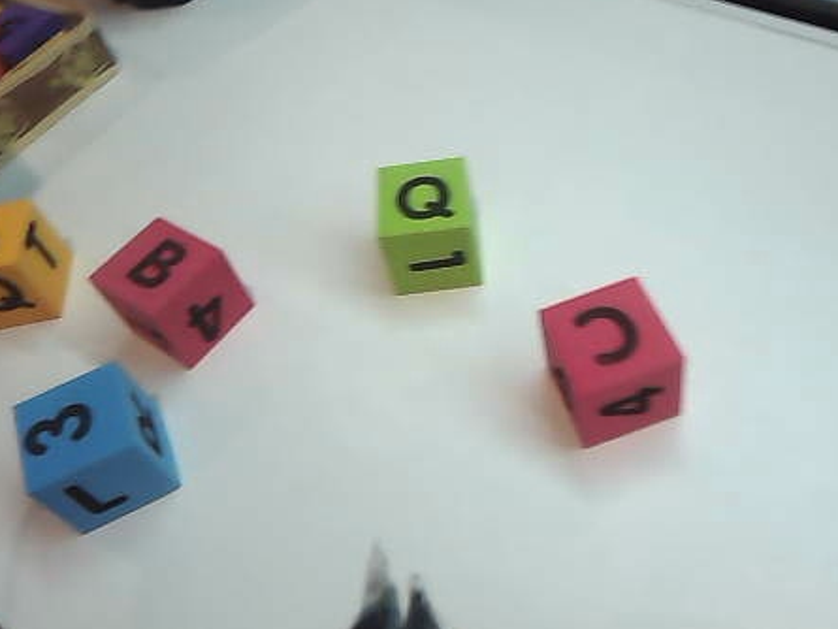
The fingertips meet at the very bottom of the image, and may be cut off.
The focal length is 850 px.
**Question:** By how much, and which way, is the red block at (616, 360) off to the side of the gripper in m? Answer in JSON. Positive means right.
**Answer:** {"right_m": 0.064}

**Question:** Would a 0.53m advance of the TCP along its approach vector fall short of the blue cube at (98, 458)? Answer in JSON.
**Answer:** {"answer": false}

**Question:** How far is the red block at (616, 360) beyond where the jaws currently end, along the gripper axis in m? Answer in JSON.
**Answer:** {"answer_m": 0.241}

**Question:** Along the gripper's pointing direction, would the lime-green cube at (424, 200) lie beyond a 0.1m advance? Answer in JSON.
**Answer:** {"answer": true}

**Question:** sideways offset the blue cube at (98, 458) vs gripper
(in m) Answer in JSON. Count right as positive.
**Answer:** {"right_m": -0.163}

